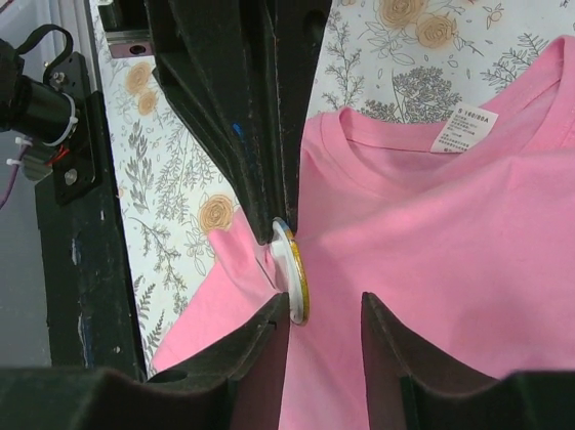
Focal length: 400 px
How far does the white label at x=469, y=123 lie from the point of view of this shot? 11.1 in
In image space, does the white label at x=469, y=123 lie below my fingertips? no
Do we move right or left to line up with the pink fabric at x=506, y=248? right
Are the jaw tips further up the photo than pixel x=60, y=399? yes
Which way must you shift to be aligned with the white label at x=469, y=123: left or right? right
